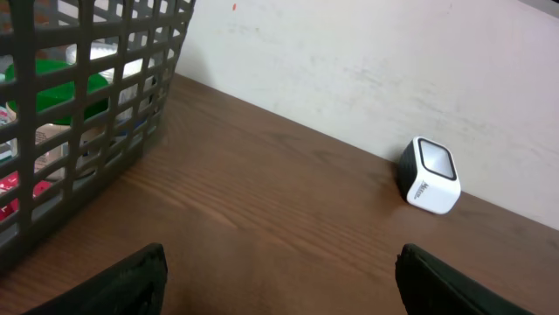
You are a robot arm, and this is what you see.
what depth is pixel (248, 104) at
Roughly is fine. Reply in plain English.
As far as I can tell, pixel (248, 104) is 61 centimeters from the camera.
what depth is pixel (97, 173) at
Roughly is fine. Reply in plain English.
As far as I can tell, pixel (97, 173) is 27 centimeters from the camera.
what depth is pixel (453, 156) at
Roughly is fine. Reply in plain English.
As far as I can tell, pixel (453, 156) is 61 centimeters from the camera.
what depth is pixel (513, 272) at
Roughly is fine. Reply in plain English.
As far as I can tell, pixel (513, 272) is 44 centimeters from the camera.
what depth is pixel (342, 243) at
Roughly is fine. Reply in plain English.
As far as I can tell, pixel (342, 243) is 36 centimeters from the camera.
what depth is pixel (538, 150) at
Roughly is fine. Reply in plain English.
As far as I can tell, pixel (538, 150) is 57 centimeters from the camera.
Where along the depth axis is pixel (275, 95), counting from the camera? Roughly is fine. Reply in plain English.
As far as I can tell, pixel (275, 95) is 60 centimeters from the camera.
